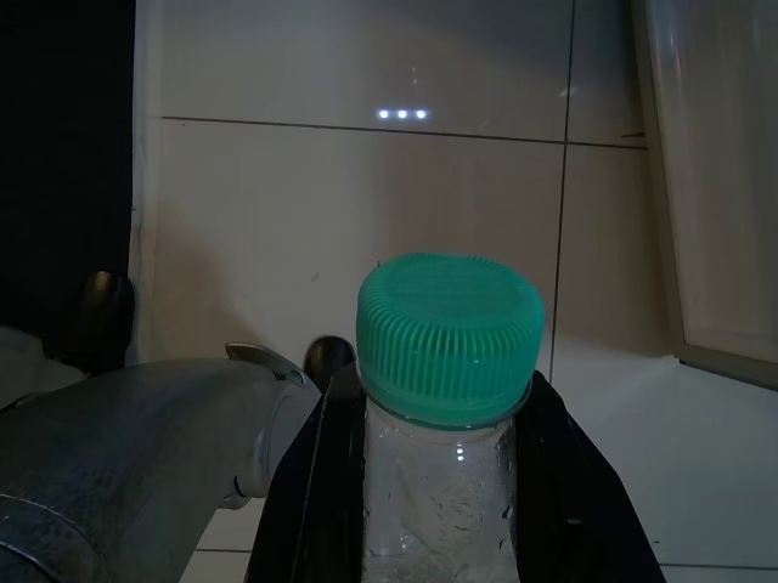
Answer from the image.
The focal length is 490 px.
Hey, how wide's the green ribbed cap located at <450, 324>?
1.0 inches.
